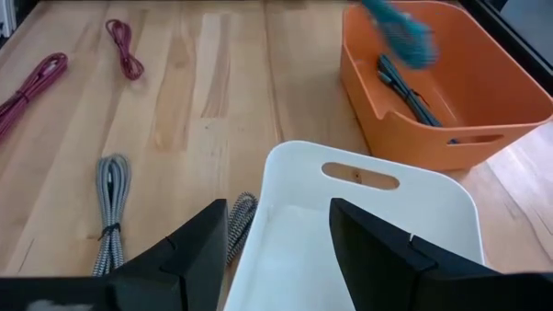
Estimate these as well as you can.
the orange bin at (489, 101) distance from fingertips - 12.4 inches
hand lateral shift for the smooth white tray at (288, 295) - 0.5 inches right
vertical fingertip jog to the smooth white tray in wrist frame - 4.6 inches down
TCP to the smooth white tray along tool axis - 3.2 inches
